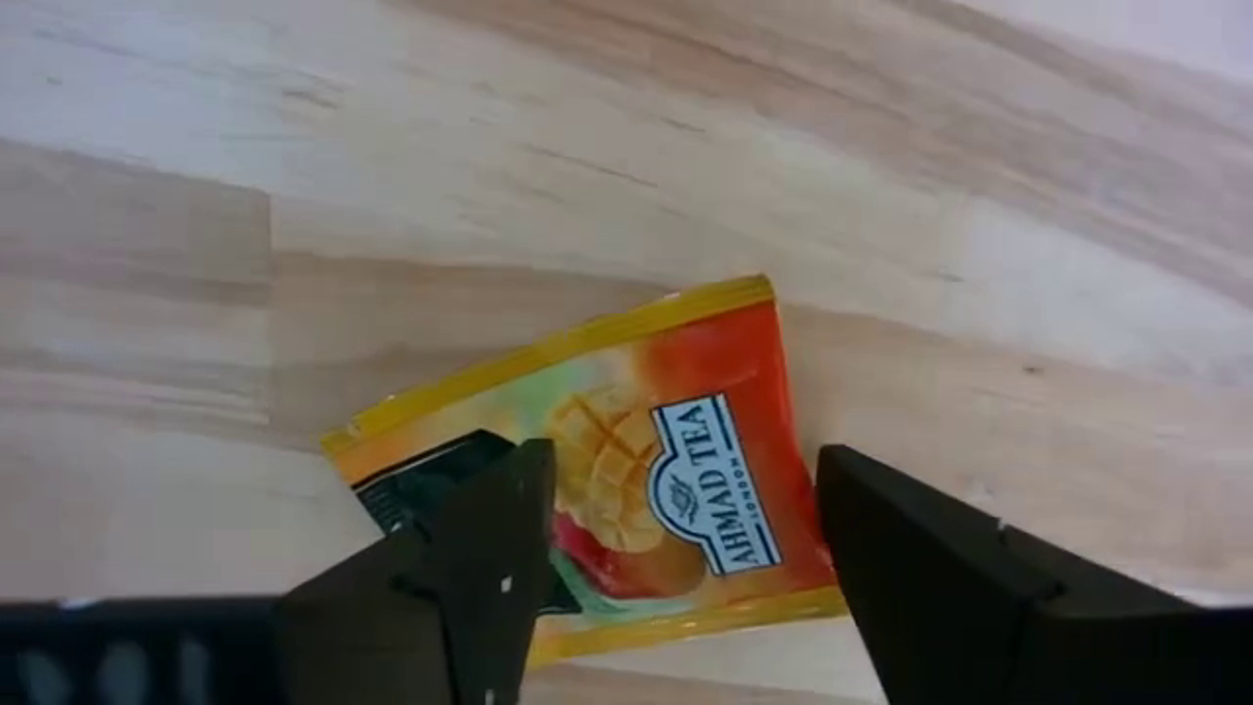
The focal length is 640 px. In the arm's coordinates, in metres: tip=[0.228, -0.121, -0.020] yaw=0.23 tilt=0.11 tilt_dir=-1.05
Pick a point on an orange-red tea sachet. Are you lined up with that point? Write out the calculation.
Orange-red tea sachet: pixel (647, 480)
Where the gripper would land: (690, 469)
Error right in the picture ~ -0.008 m
Error up in the picture ~ 0.011 m
Picture right, in the arm's axes = (cos(yaw), sin(yaw)) = (cos(0.23), sin(0.23)) = (0.974, 0.228)
Picture up, in the arm's axes = (-sin(yaw), cos(yaw)) = (-0.228, 0.974)
Move = error right * picture right + error up * picture up = -0.008 * (0.974, 0.228) + 0.011 * (-0.228, 0.974) = (-0.010, 0.009) m
Target = tip + move = (0.228, -0.121) + (-0.010, 0.009) = (0.218, -0.112) m
Length of the move = sqrt((-0.010)**2 + 0.009**2) = 0.013 m
Lined up (within 0.02 m)? 0.013 < 0.02, so yes
